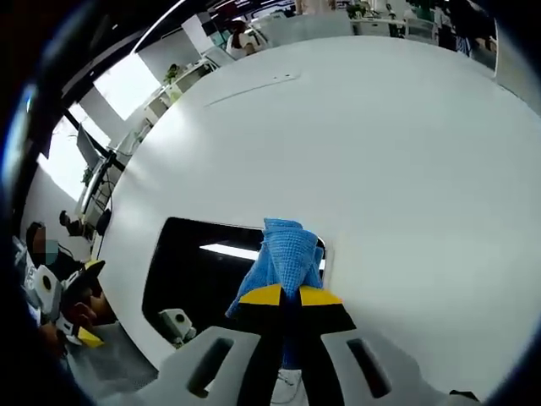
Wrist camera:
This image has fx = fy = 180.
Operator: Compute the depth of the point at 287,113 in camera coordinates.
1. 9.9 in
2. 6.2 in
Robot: 1.
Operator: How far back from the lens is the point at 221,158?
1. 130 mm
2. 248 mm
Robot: 2.
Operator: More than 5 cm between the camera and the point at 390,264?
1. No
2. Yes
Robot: 2.
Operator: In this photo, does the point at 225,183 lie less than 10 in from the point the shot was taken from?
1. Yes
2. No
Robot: 1.
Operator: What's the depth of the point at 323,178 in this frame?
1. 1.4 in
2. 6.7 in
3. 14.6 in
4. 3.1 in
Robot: 2.
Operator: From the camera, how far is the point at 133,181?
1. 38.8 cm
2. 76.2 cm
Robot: 1.
